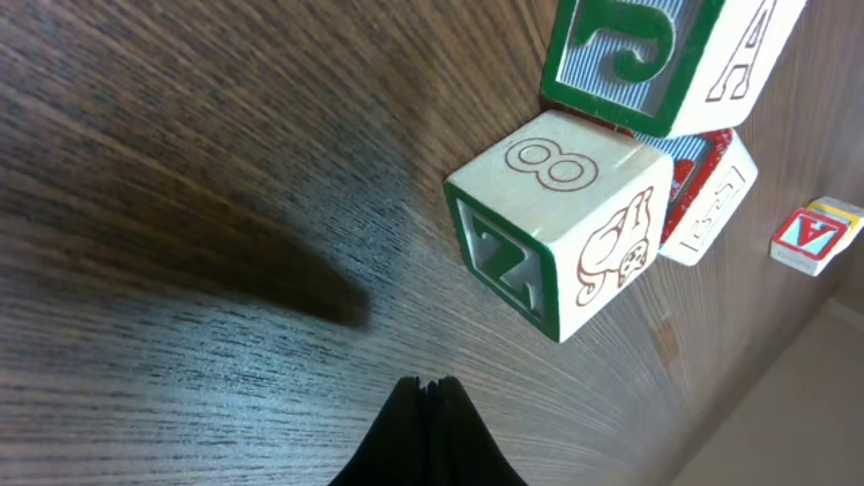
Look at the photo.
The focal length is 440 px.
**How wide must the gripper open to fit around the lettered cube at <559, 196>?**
0.041 m

